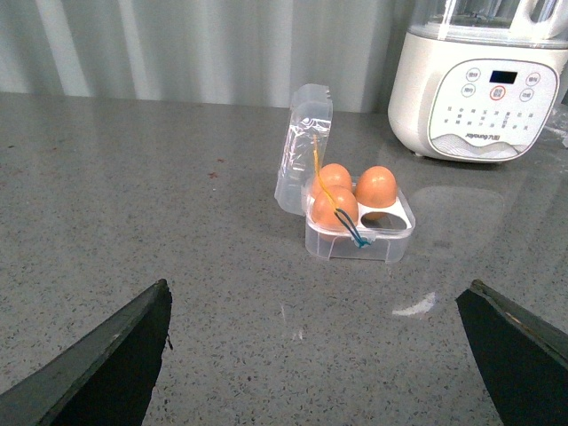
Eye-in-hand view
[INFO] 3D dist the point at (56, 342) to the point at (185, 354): 8.9 cm
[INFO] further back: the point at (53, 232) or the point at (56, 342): the point at (53, 232)
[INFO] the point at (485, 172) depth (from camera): 51.7 cm
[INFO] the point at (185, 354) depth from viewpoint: 23.5 cm
